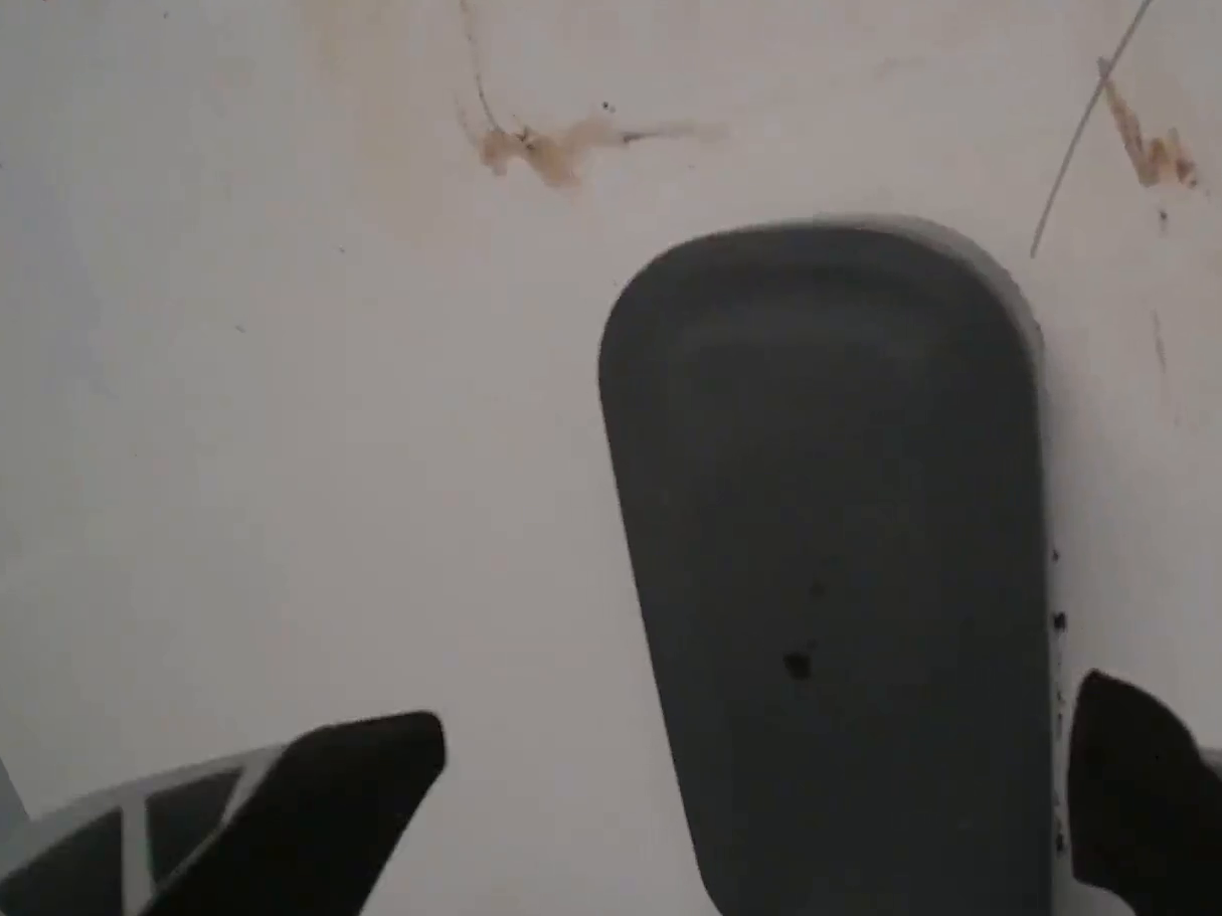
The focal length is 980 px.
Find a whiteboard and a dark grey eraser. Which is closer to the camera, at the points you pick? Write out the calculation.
Whiteboard: at (173, 329), depth ~ 19.4 cm
Dark grey eraser: at (834, 608), depth ~ 13.1 cm
Depths: 13.1 < 19.4
Closer: dark grey eraser
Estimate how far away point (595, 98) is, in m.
0.14
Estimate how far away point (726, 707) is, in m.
0.14
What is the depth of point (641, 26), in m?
0.13
